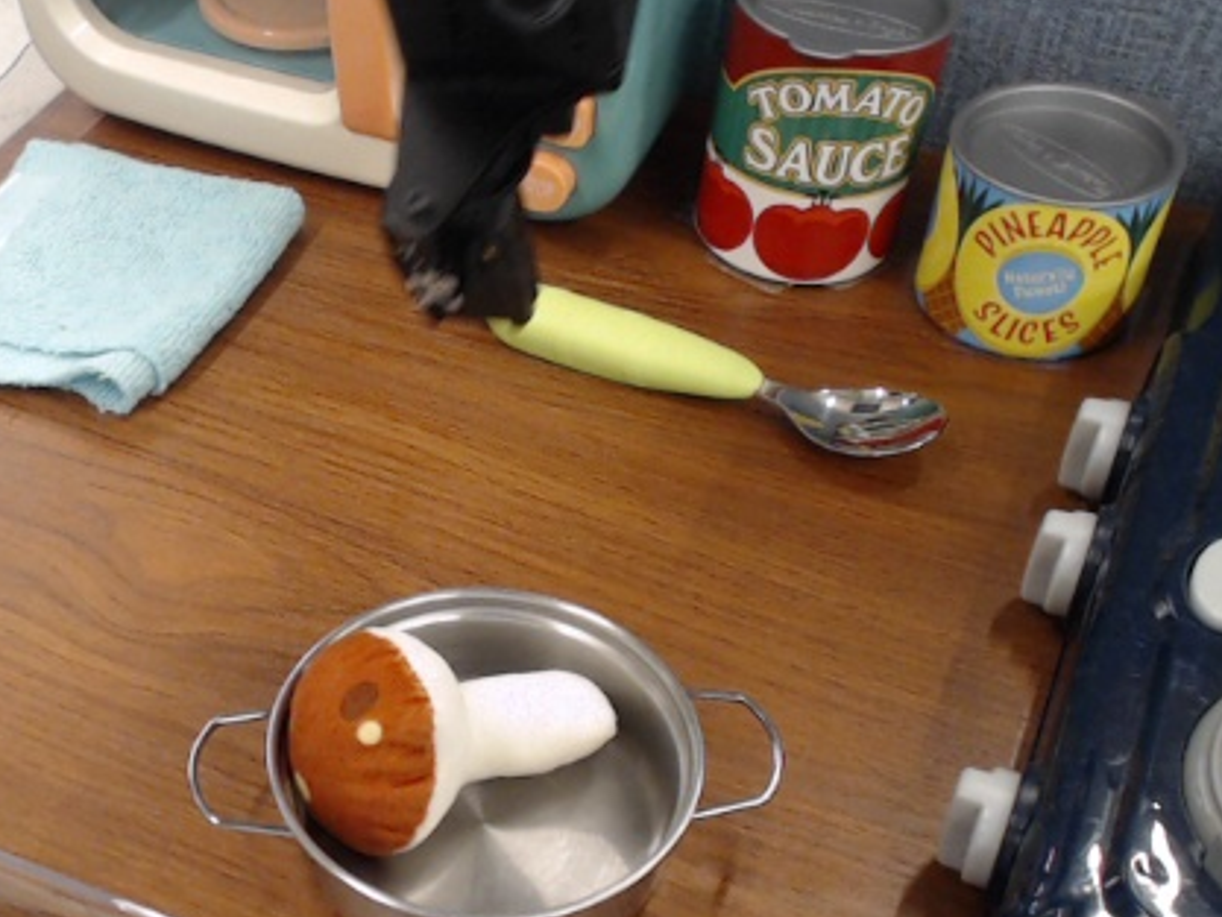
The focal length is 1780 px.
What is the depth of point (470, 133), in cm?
36.5
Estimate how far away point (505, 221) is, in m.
0.373
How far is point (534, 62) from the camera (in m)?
0.361
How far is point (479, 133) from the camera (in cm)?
36.4
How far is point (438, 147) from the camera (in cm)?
36.5
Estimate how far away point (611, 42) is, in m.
0.353
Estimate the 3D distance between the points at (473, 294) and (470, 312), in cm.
0.8
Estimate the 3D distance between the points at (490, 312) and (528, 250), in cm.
2.7
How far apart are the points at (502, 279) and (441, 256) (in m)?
0.021
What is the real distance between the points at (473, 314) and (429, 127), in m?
0.062
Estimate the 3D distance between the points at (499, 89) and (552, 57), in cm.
1.4
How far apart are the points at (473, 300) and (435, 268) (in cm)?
4.1
